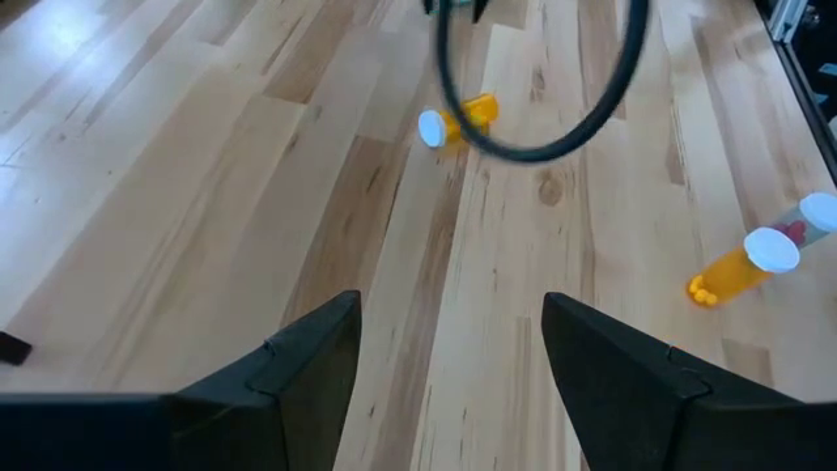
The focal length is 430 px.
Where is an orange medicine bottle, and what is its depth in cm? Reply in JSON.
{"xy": [765, 257], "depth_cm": 23.5}
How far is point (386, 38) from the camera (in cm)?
39.2
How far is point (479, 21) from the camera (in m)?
0.426
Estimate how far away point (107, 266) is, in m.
0.246
